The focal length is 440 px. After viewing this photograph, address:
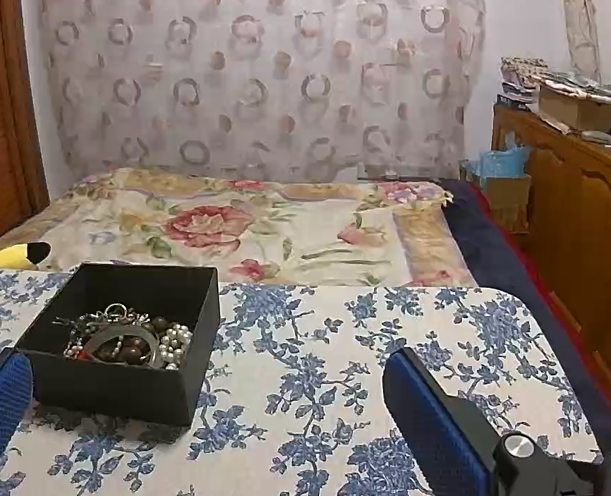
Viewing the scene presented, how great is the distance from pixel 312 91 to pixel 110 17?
3.627 ft

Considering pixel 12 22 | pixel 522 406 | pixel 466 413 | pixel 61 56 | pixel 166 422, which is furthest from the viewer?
pixel 61 56

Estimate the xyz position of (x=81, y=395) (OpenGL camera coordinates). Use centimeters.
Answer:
(-15.3, -10.7, -26.6)

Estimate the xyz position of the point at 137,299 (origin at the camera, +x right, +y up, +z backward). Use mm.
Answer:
(-149, -47, -368)

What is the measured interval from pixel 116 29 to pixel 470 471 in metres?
2.336

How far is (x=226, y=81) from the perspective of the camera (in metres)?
2.021

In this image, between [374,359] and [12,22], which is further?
[12,22]

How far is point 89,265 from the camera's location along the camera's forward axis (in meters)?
0.357

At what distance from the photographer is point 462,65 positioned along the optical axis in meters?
1.968

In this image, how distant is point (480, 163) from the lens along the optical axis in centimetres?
180.5

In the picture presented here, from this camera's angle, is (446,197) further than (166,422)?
Yes

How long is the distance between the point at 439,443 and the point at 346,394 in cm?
24.0

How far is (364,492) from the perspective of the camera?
0.783 feet

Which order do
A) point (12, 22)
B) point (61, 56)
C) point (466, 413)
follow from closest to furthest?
point (466, 413) → point (12, 22) → point (61, 56)

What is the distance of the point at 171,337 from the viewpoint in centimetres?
32.4

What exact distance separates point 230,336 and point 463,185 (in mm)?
1387

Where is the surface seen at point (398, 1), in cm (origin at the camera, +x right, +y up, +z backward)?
(51.1, 117.0, -185.0)

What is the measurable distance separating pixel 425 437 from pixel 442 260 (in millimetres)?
1038

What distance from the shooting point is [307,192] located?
4.847ft

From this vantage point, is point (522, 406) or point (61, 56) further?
point (61, 56)

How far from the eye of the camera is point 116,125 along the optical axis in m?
2.089

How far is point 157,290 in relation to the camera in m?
0.365

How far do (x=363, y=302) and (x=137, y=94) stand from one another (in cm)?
202.7
